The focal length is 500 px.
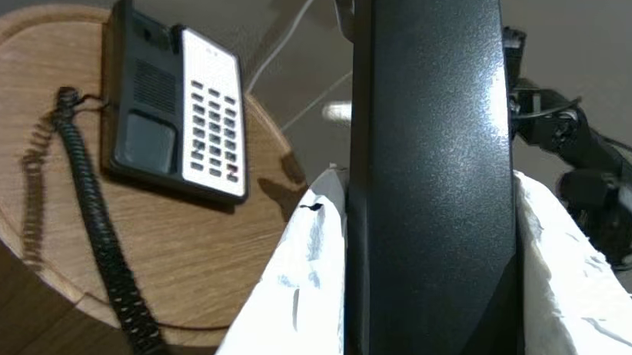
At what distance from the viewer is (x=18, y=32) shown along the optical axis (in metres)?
0.53

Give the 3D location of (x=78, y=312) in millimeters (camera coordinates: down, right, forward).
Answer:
(107, -185, 411)

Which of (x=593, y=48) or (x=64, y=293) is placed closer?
(x=64, y=293)

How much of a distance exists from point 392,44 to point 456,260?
0.05 metres

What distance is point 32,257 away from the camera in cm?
40.7

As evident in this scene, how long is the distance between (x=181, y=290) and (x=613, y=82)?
0.73 m

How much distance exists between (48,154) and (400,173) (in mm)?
455

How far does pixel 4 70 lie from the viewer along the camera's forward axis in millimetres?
494

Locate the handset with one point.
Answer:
(425, 180)

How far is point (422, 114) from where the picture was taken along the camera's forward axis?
10.5cm

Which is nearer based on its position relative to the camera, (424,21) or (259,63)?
(424,21)

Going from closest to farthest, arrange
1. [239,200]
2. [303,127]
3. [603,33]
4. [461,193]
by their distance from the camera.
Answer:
[461,193]
[239,200]
[603,33]
[303,127]

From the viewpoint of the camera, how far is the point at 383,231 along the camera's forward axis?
0.318 feet

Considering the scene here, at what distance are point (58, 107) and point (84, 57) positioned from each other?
0.09 m

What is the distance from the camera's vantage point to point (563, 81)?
824 mm

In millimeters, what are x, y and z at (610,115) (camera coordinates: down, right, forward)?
(-106, 494, 782)

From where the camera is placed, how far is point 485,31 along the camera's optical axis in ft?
0.37

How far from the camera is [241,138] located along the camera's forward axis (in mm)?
606
